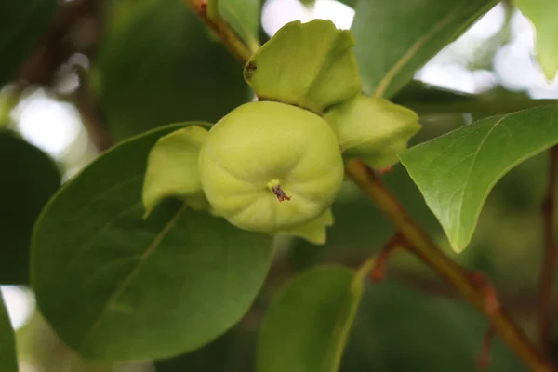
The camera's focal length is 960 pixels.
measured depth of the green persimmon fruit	19 cm
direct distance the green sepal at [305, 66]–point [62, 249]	7 cm
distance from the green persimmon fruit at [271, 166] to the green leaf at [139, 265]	5 cm
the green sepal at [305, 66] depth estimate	19 cm
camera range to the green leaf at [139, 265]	22 cm
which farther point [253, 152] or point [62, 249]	point [62, 249]
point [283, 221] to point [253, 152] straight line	2 cm
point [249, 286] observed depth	23 cm
